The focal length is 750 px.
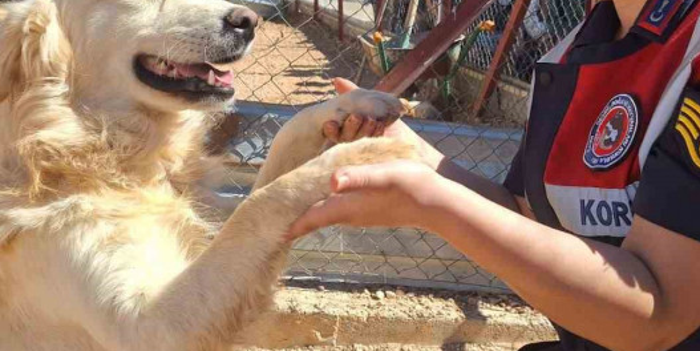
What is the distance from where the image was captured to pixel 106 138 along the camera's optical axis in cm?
215

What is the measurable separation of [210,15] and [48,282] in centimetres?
89

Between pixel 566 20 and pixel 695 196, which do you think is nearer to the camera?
pixel 695 196

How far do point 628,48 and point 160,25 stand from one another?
137 cm

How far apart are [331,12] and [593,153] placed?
416 inches

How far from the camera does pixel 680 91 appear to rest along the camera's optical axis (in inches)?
51.8

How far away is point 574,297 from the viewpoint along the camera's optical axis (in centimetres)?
127

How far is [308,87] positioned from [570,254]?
816 cm

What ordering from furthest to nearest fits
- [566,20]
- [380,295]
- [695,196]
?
[566,20], [380,295], [695,196]

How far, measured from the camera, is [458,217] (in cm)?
130

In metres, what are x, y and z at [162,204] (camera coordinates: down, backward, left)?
(0.08, -2.13, 0.53)

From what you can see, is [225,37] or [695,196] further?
[225,37]

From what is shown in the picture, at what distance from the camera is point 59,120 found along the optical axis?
6.85 ft

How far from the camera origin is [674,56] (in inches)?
55.2

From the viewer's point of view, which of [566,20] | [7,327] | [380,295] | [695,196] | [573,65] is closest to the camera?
[695,196]

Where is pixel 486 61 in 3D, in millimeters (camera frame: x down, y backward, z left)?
(-1139, -7453, -1371)

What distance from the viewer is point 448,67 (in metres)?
7.23

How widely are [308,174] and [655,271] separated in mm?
709

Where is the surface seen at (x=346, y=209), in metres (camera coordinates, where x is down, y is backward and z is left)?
(0.06, -1.40, 0.01)

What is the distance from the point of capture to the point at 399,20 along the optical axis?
8.55 meters

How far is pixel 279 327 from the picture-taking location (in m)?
3.39

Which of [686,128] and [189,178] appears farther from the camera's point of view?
[189,178]

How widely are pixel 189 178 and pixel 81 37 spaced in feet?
1.76
